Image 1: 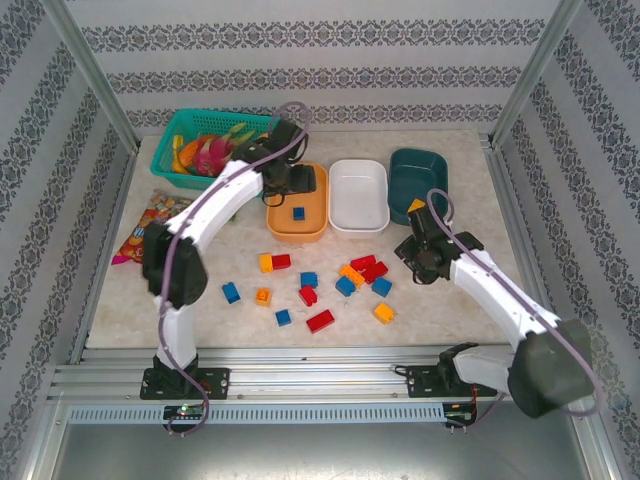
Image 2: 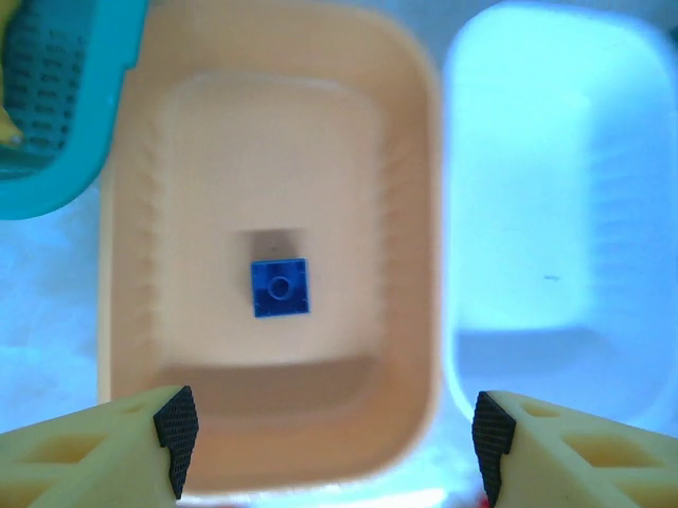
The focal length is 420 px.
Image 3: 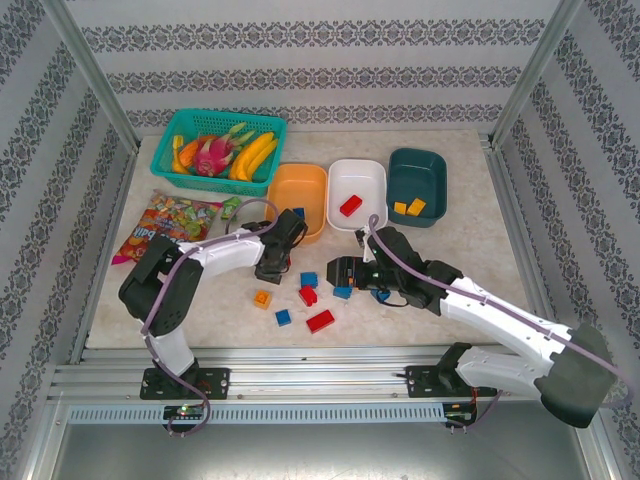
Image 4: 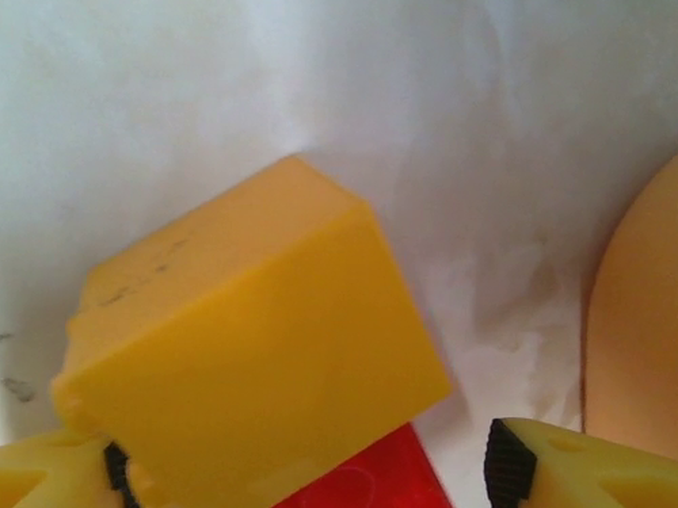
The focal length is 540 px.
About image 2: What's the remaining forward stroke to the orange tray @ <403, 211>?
16.5cm
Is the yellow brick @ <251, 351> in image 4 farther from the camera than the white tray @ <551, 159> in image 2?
no
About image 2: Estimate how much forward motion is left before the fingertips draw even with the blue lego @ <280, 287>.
13.9cm
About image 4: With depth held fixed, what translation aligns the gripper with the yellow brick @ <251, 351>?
0.8cm left, 3.4cm up
